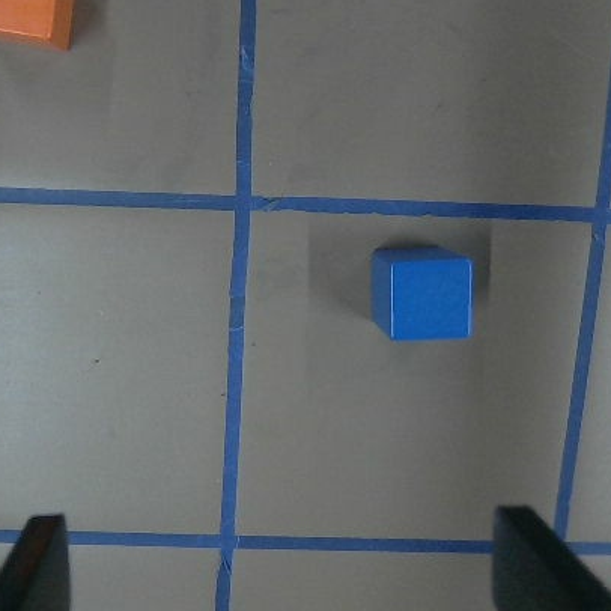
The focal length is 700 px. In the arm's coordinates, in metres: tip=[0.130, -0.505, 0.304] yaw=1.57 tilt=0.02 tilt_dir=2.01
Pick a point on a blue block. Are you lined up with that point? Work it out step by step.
Blue block: pixel (420, 285)
Where the gripper would land: (234, 315)
Error right in the image: about 0.109 m
Error up in the image: about 0.023 m
Image right, in the arm's axes = (cos(yaw), sin(yaw)) = (cos(1.57), sin(1.57)) = (0.001, 1.000)
Image up, in the arm's axes = (-sin(yaw), cos(yaw)) = (-1.000, 0.001)
Move = error right * image right + error up * image up = 0.109 * (0.001, 1.000) + 0.023 * (-1.000, 0.001) = (-0.023, 0.109) m
Goal = tip + move = (0.130, -0.505) + (-0.023, 0.109) = (0.107, -0.396) m
Length of the move = sqrt((-0.023)^2 + 0.109^2) = 0.111 m
Lined up (within 0.02 m)? 0.111 >= 0.02, so no
